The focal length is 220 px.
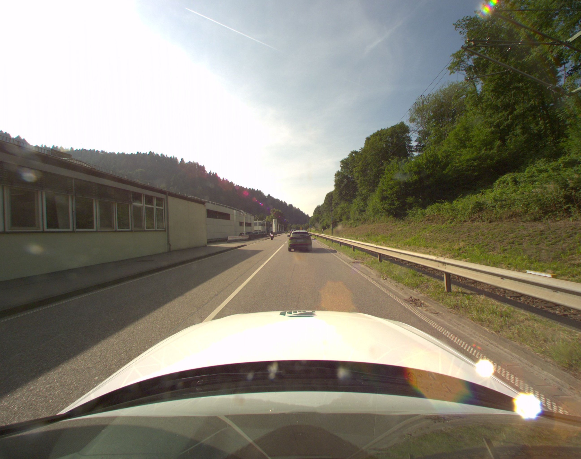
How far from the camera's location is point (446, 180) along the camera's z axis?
2700 centimetres

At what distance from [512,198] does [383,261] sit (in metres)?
13.0

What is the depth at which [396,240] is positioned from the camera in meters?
24.1

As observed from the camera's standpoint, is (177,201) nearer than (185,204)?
Yes

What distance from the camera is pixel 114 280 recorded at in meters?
6.62

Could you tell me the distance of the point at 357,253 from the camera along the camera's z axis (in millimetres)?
11826

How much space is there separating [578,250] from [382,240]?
688 inches

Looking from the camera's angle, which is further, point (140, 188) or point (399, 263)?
point (140, 188)

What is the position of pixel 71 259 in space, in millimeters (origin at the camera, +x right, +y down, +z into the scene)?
(-8842, 1230, 8601)

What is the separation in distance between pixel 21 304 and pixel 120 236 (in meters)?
7.46

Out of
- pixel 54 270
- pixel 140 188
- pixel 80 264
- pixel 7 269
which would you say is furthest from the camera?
pixel 140 188

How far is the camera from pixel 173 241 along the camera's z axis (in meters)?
15.6

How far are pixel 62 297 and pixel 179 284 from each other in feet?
7.91

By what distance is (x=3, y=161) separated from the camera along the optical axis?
6.58 metres

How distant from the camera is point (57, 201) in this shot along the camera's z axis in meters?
9.86

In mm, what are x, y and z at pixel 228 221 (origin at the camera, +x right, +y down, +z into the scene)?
(-14726, -1414, 48200)

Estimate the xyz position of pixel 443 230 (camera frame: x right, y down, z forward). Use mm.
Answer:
(12855, 172, 18714)

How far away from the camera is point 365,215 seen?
45953 mm

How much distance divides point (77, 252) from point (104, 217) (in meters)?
1.94

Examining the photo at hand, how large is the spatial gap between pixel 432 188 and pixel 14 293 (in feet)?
108

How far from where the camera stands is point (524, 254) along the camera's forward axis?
10.9 metres

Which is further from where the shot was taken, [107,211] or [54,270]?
[107,211]

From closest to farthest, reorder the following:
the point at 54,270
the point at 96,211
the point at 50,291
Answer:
1. the point at 50,291
2. the point at 54,270
3. the point at 96,211
